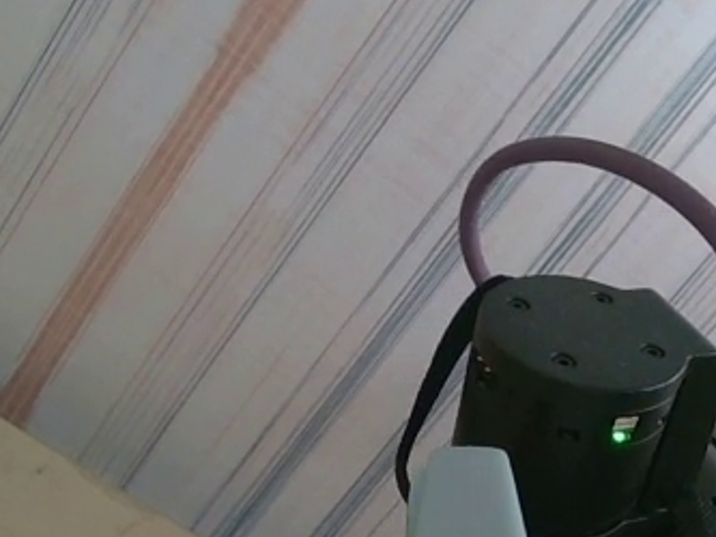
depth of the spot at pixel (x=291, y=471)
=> About 30.2 in.
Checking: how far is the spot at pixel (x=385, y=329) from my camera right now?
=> About 28.6 in.
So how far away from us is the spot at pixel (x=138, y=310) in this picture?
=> About 29.0 in.
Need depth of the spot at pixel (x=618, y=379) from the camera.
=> About 8.1 in.
